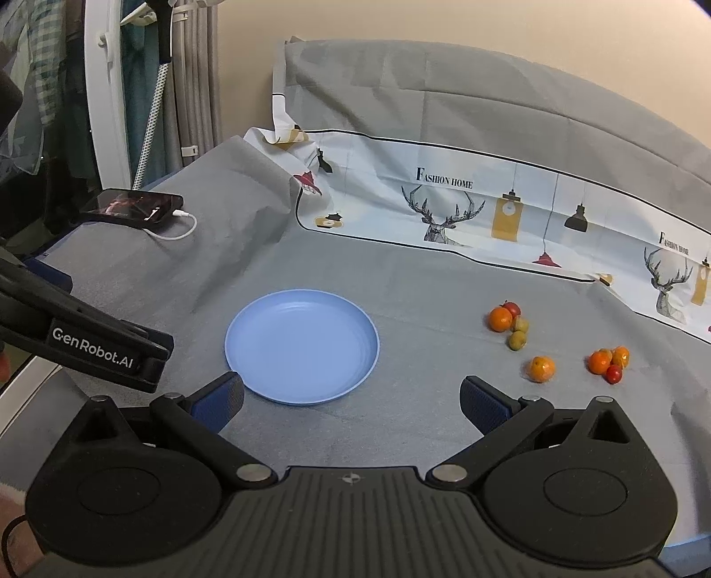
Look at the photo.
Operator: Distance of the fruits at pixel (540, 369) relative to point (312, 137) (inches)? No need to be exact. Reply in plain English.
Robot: The distance of point (312, 137) from the fruits at pixel (540, 369) is about 25 in.
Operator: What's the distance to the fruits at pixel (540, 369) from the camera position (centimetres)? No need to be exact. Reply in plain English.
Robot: The fruits at pixel (540, 369) lies at roughly 40 cm from the camera.
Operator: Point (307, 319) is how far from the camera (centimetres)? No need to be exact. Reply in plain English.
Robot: The camera is separated from point (307, 319) by 47 cm.
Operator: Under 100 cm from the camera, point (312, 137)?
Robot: Yes
